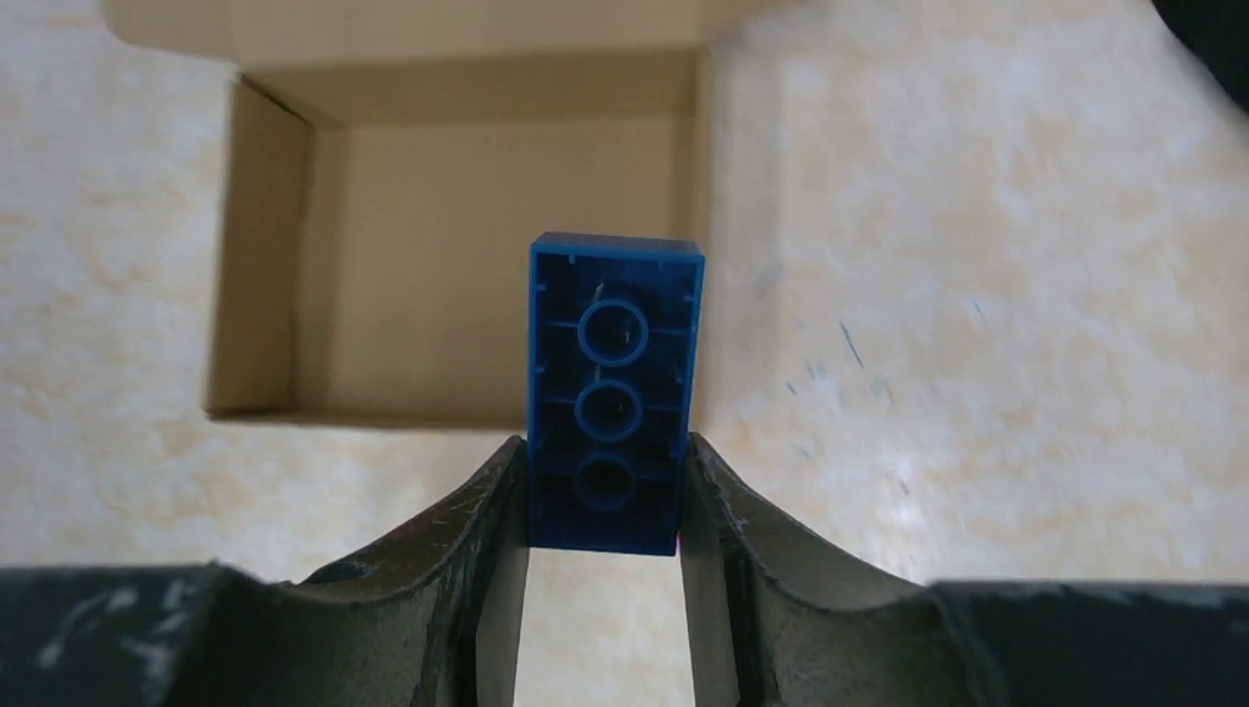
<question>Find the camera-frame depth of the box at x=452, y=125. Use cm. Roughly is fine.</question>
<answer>38</answer>
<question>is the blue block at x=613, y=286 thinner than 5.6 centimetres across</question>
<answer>Yep.</answer>
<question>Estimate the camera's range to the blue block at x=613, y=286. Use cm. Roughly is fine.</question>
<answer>12</answer>
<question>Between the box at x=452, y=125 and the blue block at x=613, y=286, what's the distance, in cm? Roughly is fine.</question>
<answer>31</answer>
